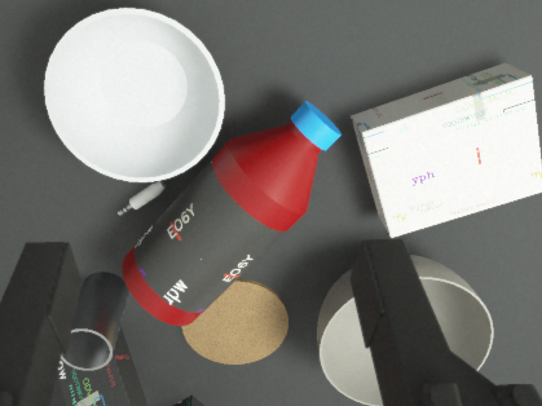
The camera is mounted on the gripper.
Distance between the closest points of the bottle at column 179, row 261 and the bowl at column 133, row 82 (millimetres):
8
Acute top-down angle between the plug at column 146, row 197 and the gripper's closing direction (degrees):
36
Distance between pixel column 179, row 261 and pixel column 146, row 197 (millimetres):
64
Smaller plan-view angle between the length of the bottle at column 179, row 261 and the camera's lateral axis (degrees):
48
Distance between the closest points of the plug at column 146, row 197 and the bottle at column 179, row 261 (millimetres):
14
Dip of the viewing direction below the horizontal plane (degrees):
61
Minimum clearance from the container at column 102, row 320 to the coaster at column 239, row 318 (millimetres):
46
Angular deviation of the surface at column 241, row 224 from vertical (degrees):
85
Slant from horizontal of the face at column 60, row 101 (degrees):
74
